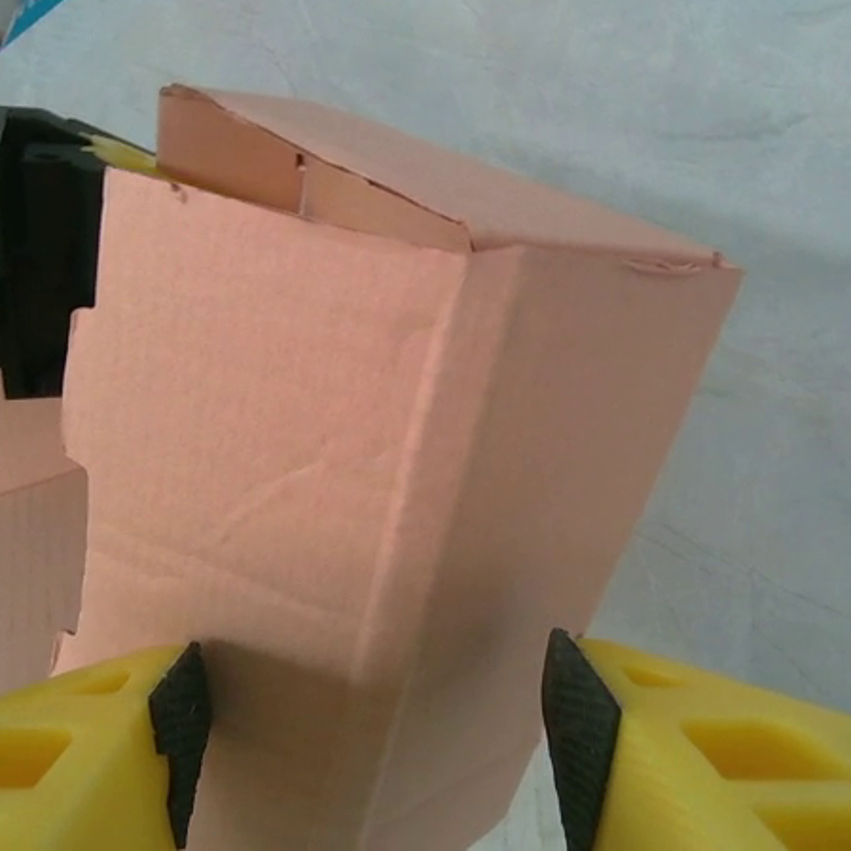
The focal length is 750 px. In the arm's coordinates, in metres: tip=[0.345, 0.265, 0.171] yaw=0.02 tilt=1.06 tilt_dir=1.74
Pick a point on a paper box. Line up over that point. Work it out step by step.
Paper box: pixel (334, 434)
Spot straight below the gripper: (374, 679)
Offset right in the image ≈ 0.003 m
Offset up in the image ≈ 0.020 m
Image right, in the arm's axes = (cos(yaw), sin(yaw)) = (cos(0.02), sin(0.02)) = (1.000, 0.020)
Image up, in the arm's axes = (-sin(yaw), cos(yaw)) = (-0.020, 1.000)
Move = offset right · image right + offset up · image up = 0.003 · (1.000, 0.020) + 0.020 · (-0.020, 1.000) = (0.003, 0.020) m
Goal = tip + move = (0.345, 0.265) + (0.003, 0.020) = (0.348, 0.285) m
Length of the move = √(0.003² + 0.020²) = 0.02022 m
Lined up already (within 0.02 m)? 0.02022 ≥ 0.02, so no
